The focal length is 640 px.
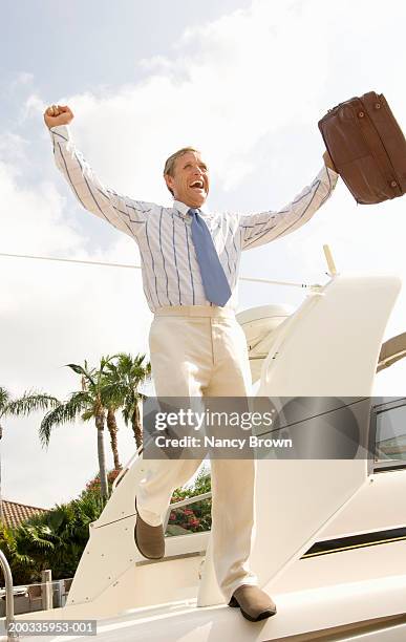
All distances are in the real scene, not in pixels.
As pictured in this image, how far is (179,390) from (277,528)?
3.78ft

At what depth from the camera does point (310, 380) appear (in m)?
3.68

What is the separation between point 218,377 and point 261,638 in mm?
1014

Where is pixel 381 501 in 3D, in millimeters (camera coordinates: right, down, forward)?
(965, 980, 3480)

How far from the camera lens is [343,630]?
253cm

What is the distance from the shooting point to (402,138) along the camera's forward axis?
301 cm

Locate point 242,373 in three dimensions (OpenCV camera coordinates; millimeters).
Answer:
(173, 230, 2785)

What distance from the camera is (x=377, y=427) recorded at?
3729 mm

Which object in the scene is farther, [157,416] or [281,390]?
[281,390]

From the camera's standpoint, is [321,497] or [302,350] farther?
[302,350]

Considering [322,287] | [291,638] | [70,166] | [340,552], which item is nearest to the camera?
[291,638]

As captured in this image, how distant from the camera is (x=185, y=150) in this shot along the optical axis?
304 cm

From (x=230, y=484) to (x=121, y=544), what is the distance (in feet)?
10.4

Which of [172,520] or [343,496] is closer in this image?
[343,496]

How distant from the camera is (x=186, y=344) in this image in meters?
2.68

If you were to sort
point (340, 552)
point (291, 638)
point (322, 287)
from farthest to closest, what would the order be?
point (322, 287)
point (340, 552)
point (291, 638)

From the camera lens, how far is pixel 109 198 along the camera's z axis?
9.56ft

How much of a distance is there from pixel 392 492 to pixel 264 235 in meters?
1.59

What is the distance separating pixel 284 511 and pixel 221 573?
822mm

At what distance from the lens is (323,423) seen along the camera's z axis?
3.50 meters

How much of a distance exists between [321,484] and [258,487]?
390 mm

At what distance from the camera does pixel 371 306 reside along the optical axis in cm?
375

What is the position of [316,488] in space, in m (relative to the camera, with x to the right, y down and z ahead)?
(0.58, 0.86, 3.31)
